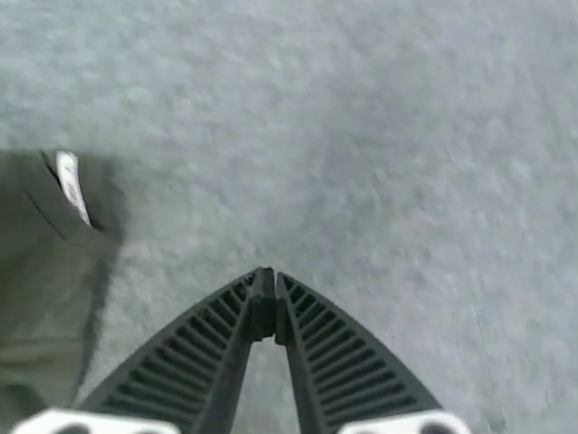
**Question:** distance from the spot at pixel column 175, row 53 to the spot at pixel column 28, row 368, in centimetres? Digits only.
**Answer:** 24.2

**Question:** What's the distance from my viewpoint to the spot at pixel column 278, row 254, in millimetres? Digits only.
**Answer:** 339

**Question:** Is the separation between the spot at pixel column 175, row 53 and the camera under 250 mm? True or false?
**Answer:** False

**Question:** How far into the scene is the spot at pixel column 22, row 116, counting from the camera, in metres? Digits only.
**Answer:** 0.321

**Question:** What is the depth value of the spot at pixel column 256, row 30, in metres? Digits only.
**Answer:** 0.366

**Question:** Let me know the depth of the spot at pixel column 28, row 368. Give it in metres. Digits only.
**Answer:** 0.297

